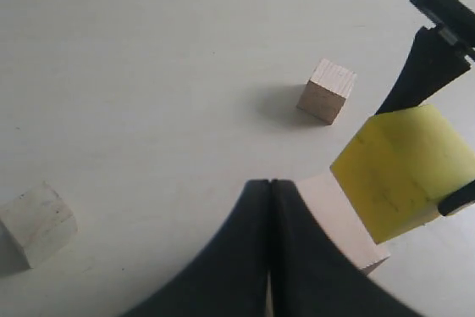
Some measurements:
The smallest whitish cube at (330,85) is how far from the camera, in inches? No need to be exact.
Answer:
19 inches
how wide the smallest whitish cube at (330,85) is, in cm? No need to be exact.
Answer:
5 centimeters
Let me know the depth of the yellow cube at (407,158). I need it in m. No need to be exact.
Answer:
0.24 meters
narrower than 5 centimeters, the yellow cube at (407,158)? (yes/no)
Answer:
no
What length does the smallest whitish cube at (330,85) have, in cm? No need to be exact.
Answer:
7 centimeters
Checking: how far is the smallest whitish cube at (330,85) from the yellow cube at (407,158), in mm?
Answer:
242 millimeters
